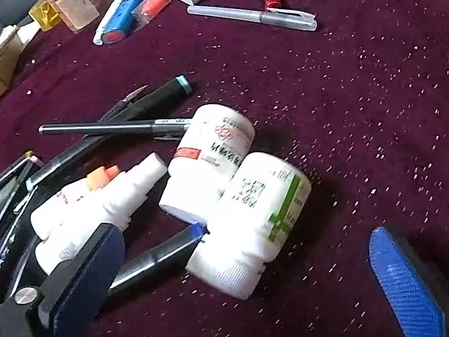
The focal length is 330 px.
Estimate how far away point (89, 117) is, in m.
0.269
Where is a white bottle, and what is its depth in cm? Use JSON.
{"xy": [251, 221], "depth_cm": 12.4}
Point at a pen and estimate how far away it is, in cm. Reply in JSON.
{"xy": [281, 17], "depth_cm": 23.4}
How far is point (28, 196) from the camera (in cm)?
20.2
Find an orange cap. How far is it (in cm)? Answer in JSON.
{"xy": [101, 176], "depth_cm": 19.1}
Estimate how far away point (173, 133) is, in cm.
19.9
